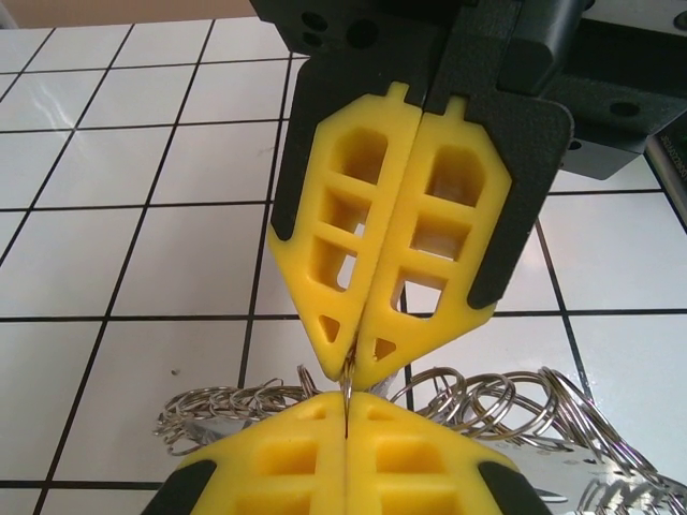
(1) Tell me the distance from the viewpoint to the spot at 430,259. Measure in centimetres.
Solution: Approximately 8.7cm
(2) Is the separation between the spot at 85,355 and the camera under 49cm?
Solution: Yep
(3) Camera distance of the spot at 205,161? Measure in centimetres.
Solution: Approximately 36.7cm
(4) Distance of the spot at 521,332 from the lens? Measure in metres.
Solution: Approximately 0.262m
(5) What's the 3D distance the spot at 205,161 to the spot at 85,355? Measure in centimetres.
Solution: Approximately 18.1cm
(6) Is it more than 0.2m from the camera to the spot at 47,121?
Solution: Yep
